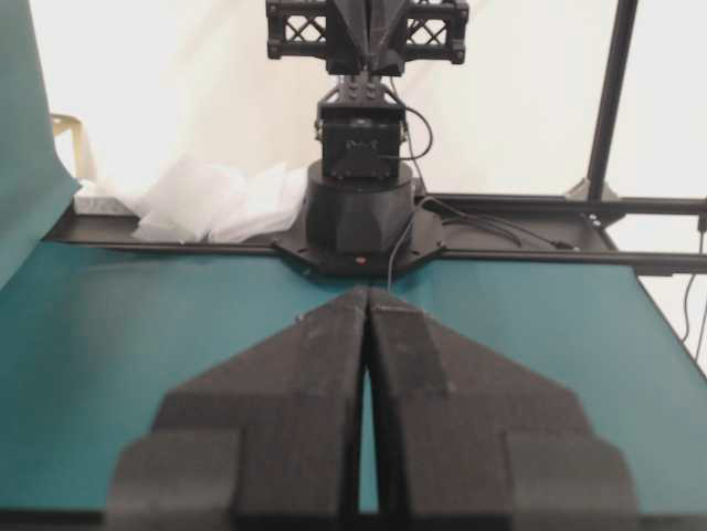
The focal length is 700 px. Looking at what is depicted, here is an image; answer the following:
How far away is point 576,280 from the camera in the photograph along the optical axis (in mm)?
620

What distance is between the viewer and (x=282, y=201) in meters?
0.685

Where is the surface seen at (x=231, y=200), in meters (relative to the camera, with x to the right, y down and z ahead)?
(-0.107, -0.059, 0.687)

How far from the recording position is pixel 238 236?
666 mm

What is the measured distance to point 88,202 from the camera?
2.333ft

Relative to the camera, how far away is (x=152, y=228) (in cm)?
67.5

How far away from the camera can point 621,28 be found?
0.750m

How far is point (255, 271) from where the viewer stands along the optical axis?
614 millimetres

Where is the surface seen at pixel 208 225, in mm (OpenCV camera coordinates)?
(-127, -35, 675)

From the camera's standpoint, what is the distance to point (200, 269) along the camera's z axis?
0.615 metres

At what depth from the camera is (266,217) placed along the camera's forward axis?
0.673 metres

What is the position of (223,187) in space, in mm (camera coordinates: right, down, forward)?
(-115, -73, 691)
